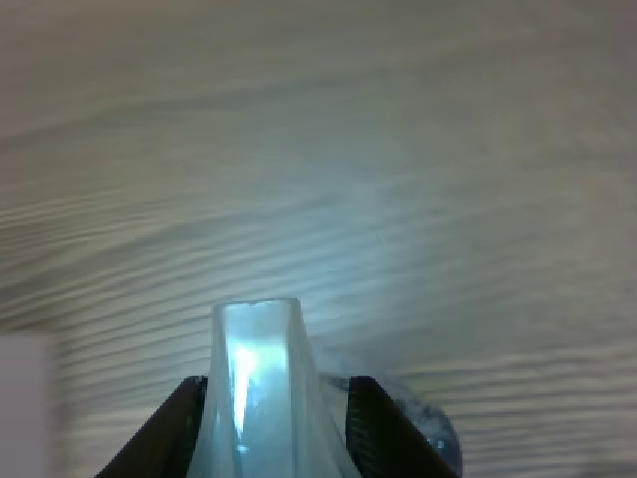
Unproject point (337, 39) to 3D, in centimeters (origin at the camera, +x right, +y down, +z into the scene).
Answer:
(1.4, -14.5, 35.3)

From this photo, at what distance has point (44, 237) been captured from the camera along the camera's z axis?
1.104 feet

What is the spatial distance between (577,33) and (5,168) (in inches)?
16.71

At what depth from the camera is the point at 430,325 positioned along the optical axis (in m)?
0.31

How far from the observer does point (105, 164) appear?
13.57 inches

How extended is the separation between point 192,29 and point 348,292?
231 millimetres

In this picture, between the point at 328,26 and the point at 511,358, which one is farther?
the point at 328,26

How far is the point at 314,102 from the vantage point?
345mm

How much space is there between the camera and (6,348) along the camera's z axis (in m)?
0.27

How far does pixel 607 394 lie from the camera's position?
0.30 metres

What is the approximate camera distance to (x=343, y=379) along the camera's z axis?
31.0 centimetres

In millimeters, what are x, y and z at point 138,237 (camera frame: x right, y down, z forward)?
(-127, -1, 333)

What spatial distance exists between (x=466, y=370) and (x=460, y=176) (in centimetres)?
12.4

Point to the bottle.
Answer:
(255,394)

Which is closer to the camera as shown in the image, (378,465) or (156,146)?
(378,465)

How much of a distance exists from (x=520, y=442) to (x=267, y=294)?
175 mm

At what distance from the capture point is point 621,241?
12.52 inches
